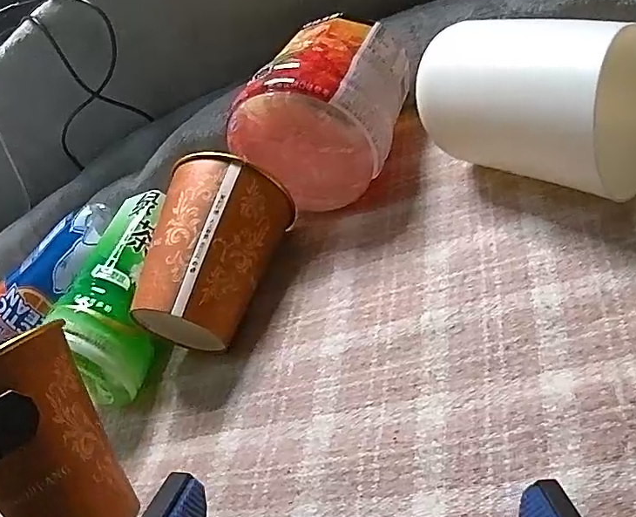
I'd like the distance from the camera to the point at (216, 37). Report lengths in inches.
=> 14.5 in or so.
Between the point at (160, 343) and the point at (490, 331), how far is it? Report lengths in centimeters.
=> Roughly 19.3 cm.
